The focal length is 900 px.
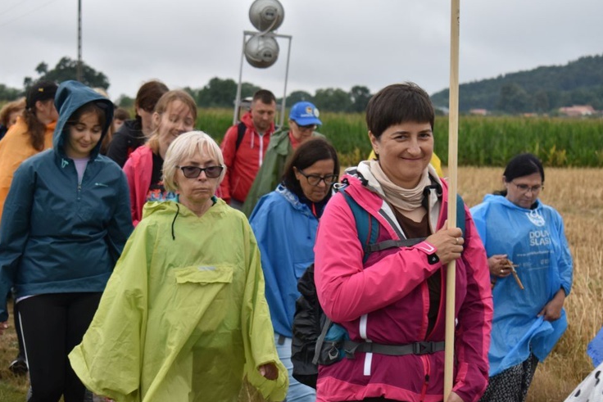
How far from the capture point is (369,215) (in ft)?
10.8

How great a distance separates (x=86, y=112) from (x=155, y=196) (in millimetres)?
845

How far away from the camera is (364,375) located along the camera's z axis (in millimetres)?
3279

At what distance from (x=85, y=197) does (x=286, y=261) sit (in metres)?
1.23

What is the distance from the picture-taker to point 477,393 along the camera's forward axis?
11.1 feet

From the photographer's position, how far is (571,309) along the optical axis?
7662mm

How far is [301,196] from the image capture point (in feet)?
18.1

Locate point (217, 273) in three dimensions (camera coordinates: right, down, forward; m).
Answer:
(-0.41, 0.36, 4.39)

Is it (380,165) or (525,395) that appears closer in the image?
(380,165)

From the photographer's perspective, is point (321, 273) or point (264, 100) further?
point (264, 100)

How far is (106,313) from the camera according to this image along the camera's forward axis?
431 cm

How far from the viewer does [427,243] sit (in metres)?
3.20

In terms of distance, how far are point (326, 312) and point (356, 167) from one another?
0.60 metres

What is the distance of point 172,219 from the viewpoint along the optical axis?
445 cm

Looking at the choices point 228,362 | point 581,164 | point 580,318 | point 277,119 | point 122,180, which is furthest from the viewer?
point 581,164

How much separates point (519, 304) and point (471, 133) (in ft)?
85.4

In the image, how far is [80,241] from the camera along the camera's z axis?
17.2 ft

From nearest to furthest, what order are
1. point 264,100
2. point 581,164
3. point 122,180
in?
point 122,180
point 264,100
point 581,164

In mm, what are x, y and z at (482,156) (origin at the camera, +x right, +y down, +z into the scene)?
(5977, -1457, 29714)

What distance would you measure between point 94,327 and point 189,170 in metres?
0.90

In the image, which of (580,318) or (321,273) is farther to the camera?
(580,318)

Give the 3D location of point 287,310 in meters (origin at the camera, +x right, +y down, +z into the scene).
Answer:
(-0.08, 0.65, 5.36)

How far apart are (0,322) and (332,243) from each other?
8.70ft
